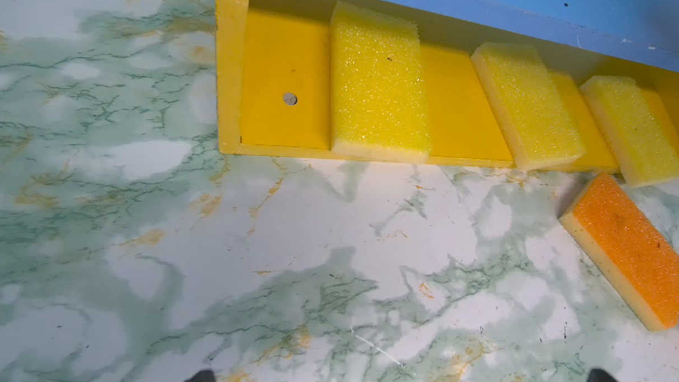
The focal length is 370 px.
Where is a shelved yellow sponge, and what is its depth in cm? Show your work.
Pixel: (629, 116)
Edge pixels: (611, 76), (663, 181)
Apparent span = √((663 − 611)² + (181 − 76)²) = 117 px
Real span ≈ 11.6 cm
Depth = focal length × real span ÷ apparent span = 370 × 11.6 ÷ 117 = 36.7 cm
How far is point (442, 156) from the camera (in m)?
0.295
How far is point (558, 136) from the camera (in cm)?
33.1
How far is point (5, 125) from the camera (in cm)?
19.9
